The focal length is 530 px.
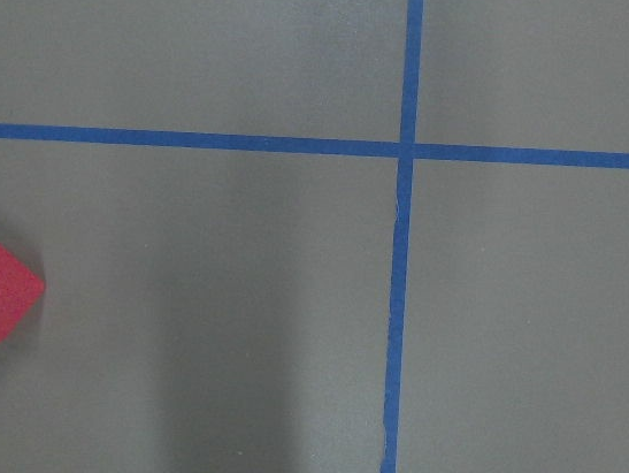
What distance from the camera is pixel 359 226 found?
1.157 feet

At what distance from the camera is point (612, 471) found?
34.6 centimetres

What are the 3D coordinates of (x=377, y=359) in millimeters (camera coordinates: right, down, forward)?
(42, 82, 352)

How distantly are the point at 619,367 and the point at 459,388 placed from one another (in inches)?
4.15

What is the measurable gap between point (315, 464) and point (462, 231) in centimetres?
18.4

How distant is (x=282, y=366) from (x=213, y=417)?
0.190 feet

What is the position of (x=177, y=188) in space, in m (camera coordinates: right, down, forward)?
(-0.092, -0.032, 0.358)

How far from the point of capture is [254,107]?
355 mm

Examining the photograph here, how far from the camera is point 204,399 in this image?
35.7 centimetres

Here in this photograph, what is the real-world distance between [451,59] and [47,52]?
0.271 m

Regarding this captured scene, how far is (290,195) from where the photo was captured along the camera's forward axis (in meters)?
0.355

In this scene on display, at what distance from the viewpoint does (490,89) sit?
1.143 feet

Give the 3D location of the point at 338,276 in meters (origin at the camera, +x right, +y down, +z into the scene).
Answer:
(0.016, 0.027, 0.353)

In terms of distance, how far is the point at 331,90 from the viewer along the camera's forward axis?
353 millimetres

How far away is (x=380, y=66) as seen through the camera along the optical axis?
35.2cm

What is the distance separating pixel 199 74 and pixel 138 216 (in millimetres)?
104

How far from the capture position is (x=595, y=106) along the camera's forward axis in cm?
34.5

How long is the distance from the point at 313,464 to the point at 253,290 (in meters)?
0.123
